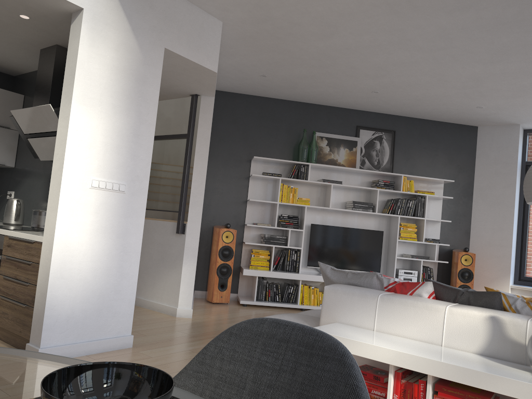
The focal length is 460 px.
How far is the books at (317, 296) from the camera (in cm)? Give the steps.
Edges: (316, 287), (317, 306)
Real span ~ 26.2 cm
Span in the image = sqrt((317 - 316)**2 + (306 - 287)**2) = 19 px
Depth = focal length * real span / span in the image = 460 * 26.2 / 19 = 634.3 cm
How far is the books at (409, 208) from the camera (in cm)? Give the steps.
Edges: (409, 199), (408, 216)
Real span ~ 23.9 cm
Span in the image = sqrt((409 - 408)**2 + (216 - 199)**2) = 17 px
Depth = focal length * real span / span in the image = 460 * 23.9 / 17 = 646.7 cm
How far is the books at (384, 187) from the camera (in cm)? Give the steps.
Edges: (371, 187), (394, 188)
Real span ~ 34.2 cm
Span in the image = sqrt((394 - 371)**2 + (188 - 187)**2) = 23 px
Depth = focal length * real span / span in the image = 460 * 34.2 / 23 = 684.0 cm
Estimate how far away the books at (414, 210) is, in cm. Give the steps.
Edges: (416, 199), (411, 216)
Real span ~ 25.5 cm
Span in the image = sqrt((416 - 411)**2 + (216 - 199)**2) = 18 px
Depth = focal length * real span / span in the image = 460 * 25.5 / 18 = 651.7 cm
